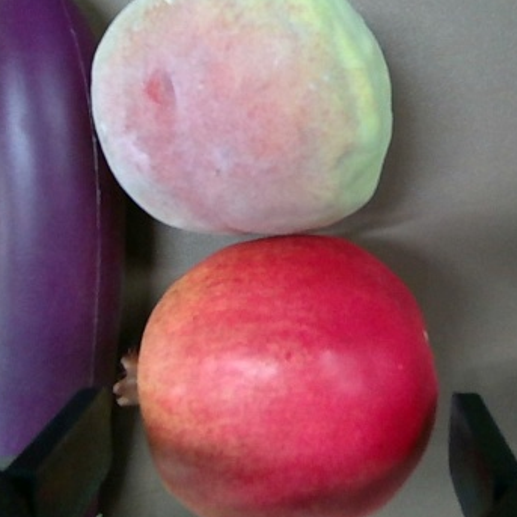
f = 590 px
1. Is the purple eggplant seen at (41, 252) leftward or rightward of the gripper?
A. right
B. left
B
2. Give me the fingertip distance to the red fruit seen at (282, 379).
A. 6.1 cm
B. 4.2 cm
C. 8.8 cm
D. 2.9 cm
B
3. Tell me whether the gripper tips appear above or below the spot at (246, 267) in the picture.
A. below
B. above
A
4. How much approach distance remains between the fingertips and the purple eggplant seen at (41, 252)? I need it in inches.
0.6 in
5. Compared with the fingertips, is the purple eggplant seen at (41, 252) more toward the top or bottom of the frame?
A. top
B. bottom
A
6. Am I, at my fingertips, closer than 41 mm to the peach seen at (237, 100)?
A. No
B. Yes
A
